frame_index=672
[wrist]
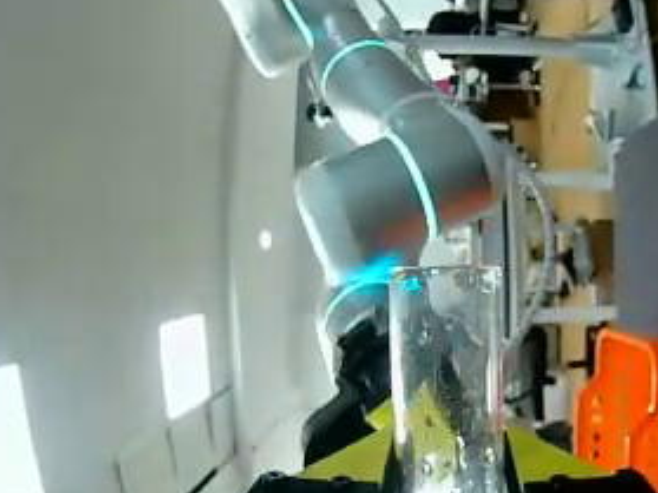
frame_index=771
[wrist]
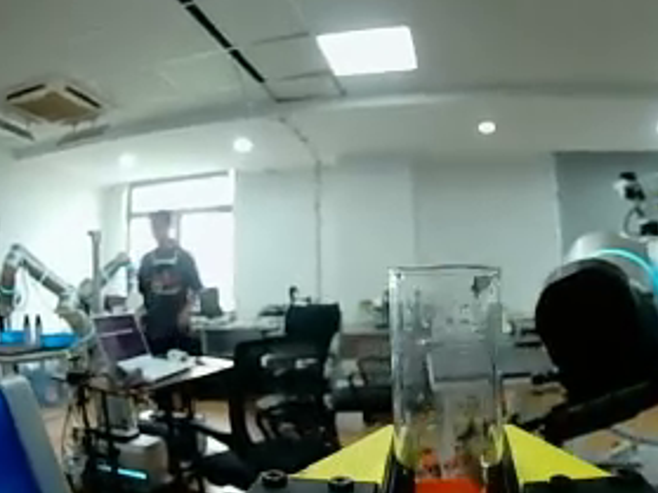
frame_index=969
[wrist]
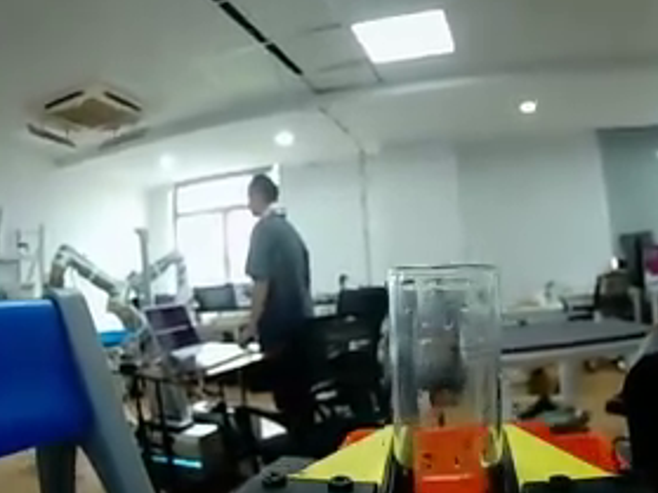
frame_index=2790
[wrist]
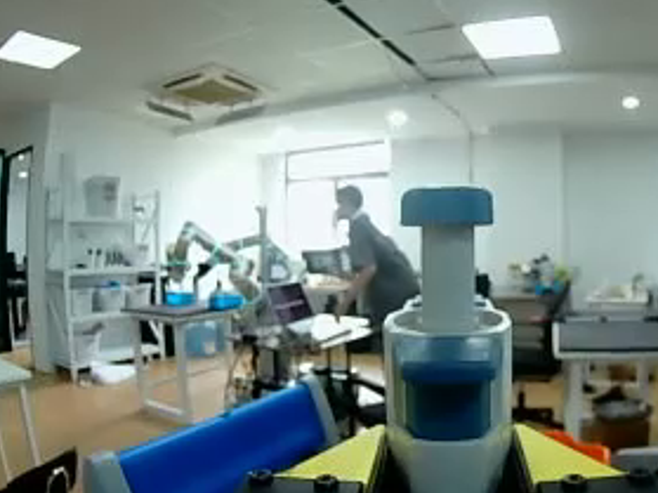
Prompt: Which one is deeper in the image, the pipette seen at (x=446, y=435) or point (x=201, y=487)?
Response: Of the two, point (x=201, y=487) and the pipette seen at (x=446, y=435), the farther is point (x=201, y=487).

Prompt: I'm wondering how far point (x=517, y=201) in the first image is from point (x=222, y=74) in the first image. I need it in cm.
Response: Measured point to point, point (x=222, y=74) in the first image and point (x=517, y=201) in the first image are 296 cm apart.

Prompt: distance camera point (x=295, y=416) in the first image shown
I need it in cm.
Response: From where the picture was taken, point (x=295, y=416) in the first image shown is about 516 cm away.

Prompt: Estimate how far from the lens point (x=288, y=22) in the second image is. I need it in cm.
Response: The camera sees point (x=288, y=22) in the second image at a depth of 280 cm.

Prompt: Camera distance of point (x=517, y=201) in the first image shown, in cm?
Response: The z-distance from the camera to point (x=517, y=201) in the first image shown is 165 cm.

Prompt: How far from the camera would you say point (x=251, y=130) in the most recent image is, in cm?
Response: From where the picture was taken, point (x=251, y=130) in the most recent image is about 551 cm away.

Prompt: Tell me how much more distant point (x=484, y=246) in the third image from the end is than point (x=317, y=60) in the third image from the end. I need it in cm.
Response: How much farther point (x=484, y=246) in the third image from the end is than point (x=317, y=60) in the third image from the end from the camera: 169 cm.

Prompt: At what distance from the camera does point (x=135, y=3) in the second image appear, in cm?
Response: Point (x=135, y=3) in the second image sits 246 cm from the camera.

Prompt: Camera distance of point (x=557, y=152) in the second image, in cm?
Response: Seen from the camera, point (x=557, y=152) in the second image lies at a depth of 498 cm.

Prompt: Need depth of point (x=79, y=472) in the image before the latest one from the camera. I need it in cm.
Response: The depth of point (x=79, y=472) in the image before the latest one is 259 cm.

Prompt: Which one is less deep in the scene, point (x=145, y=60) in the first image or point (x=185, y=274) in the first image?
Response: Of point (x=145, y=60) in the first image and point (x=185, y=274) in the first image, nearest the camera position is point (x=145, y=60) in the first image.

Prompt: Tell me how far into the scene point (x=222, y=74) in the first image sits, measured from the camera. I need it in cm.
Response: From the lens, point (x=222, y=74) in the first image is about 385 cm away.

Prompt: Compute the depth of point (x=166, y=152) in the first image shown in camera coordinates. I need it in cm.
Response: Point (x=166, y=152) in the first image shown sits 307 cm from the camera.

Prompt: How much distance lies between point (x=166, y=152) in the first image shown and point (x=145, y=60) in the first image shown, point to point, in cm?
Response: The distance from point (x=166, y=152) in the first image shown to point (x=145, y=60) in the first image shown is 61 cm.

